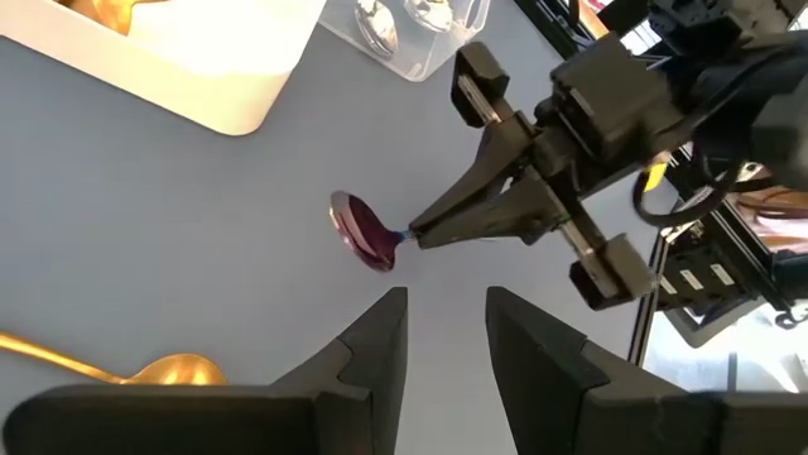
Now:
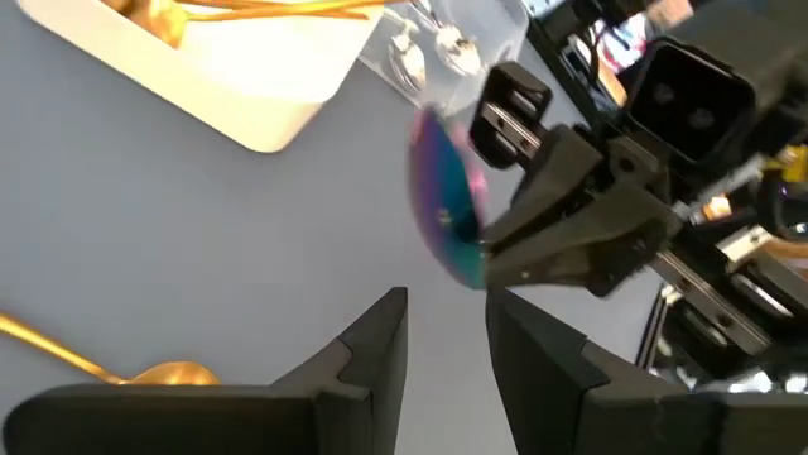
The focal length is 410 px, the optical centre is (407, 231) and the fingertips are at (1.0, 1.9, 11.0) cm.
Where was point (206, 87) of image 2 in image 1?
[164, 73]
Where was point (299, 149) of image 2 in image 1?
[272, 125]
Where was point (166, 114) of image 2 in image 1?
[130, 107]
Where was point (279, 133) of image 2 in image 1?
[250, 111]
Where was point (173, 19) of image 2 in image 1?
[119, 4]
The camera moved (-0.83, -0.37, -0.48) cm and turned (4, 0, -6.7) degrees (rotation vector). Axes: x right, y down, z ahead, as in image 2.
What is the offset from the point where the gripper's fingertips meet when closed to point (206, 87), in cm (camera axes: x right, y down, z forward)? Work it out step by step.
Same point in image 1: (164, 73)
Lens distortion: small
Without the rotation = (164, 73) rotated by (-4, 0, 6.7) degrees = (188, 79)
Disparity in x = 188 − 206 = -18 px
Pixels from centre = 188 − 407 = -219 px
Depth = (focal length × move right − pixels from centre × move ahead) ÷ disparity = (410 × (-0.83) − (-219) × (-0.48)) ÷ (-18) = (-340.3 − 105.12) ÷ (-18) = -445.42 ÷ (-18) = 24.7 cm
Right of the camera ≈ -12.2 cm
Down from the camera ≈ -8.8 cm
From the fingertips = (right, down, depth) − fingertips = (-12.2, -8.8, 24.7) − (1.0, 1.9, 11.0) = (-13.2, -10.7, 13.7) cm
Between the fingers? no
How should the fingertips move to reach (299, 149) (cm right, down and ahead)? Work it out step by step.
Same point in image 1: (272, 125)
Lens distortion: small
Without the rotation = (272, 125) rotated by (-4, 0, 6.7) degrees = (286, 140)
Disparity in x = 286 − 299 = -13 px
Pixels from centre = 286 − 407 = -121 px
Depth = (focal length × move right − pixels from centre × move ahead) ÷ disparity = (410 × (-0.83) − (-121) × (-0.48)) ÷ (-13) = (-340.3 − 58.08) ÷ (-13) = -398.38 ÷ (-13) = 30.6 cm
Right of the camera = (x − centre x) × depth ÷ focal length = (299 − 407) × 30.6 ÷ 410 = -8.1 cm
Down from the camera = (y − centre y) × depth ÷ focal length = (149 − 231) × 30.6 ÷ 410 = -6.1 cm
From the fingertips = (right, down, depth) − fingertips = (-8.1, -6.1, 30.6) − (1.0, 1.9, 11.0) = (-9.1, -8.0, 19.6) cm
Between the fingers? no
